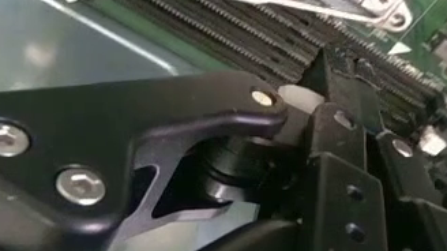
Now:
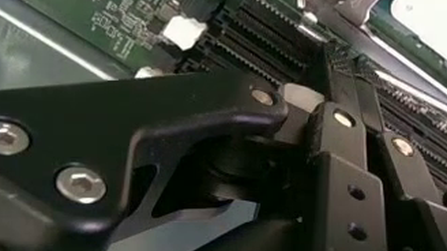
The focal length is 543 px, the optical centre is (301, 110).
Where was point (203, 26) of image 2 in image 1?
out of view
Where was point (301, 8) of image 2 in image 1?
out of view
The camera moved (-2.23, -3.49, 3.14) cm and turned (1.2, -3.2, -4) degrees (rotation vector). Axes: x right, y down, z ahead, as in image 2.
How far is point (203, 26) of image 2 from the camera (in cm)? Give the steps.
Match in image 1: out of view, so can't triangulate
Estimated depth ≈ 14.5 cm
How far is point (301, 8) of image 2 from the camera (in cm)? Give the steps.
Match in image 1: out of view, so can't triangulate
Estimated depth ≈ 15.1 cm
